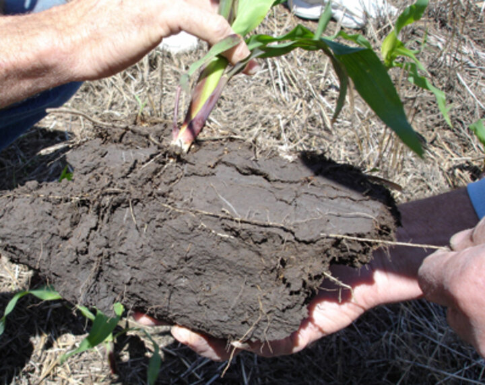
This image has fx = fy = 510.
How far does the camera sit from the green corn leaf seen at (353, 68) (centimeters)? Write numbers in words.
fifty-one centimetres

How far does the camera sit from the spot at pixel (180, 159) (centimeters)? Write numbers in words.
fifty-six centimetres

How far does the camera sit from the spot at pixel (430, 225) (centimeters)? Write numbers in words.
sixty-five centimetres

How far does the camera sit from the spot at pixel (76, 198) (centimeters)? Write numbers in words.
fifty-four centimetres

